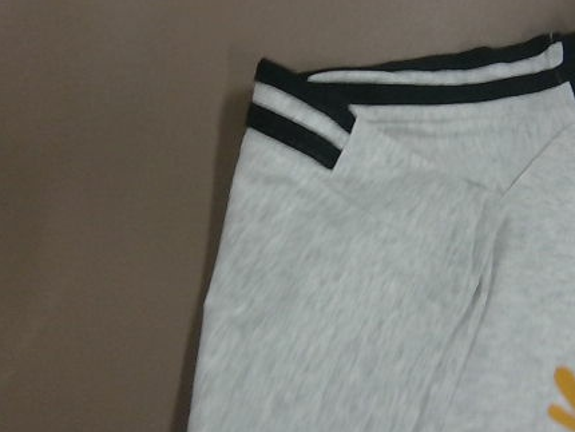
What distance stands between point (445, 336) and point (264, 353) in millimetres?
85

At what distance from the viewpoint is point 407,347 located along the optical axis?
28.1 cm

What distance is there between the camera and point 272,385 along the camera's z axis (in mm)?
265

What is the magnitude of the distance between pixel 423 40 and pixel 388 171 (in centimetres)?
7.8

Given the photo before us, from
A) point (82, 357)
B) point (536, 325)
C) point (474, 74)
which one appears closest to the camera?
point (82, 357)

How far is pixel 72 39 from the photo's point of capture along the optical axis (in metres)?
0.278

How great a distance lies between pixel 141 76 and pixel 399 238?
13.9cm

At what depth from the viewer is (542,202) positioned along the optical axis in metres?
0.311

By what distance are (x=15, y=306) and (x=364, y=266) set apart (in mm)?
144

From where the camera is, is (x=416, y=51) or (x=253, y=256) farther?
(x=416, y=51)

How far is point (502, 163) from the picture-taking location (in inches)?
12.24

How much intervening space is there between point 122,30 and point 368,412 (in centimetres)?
20.1

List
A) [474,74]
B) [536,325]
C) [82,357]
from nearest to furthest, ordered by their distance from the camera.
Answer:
1. [82,357]
2. [536,325]
3. [474,74]

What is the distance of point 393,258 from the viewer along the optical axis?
0.945 feet

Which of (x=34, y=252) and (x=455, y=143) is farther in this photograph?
(x=455, y=143)

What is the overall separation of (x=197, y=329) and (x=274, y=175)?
0.237ft

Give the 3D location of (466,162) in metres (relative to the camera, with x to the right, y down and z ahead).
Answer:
(0.090, -0.027, 0.307)

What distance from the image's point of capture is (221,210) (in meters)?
0.278

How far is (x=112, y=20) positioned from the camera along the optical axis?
28.3 centimetres

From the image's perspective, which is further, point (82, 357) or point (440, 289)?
point (440, 289)

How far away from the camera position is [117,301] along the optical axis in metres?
0.261

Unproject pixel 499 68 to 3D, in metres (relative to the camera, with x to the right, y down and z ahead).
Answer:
(0.113, -0.079, 0.321)

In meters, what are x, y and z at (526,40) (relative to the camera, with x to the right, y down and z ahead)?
(0.132, -0.097, 0.330)
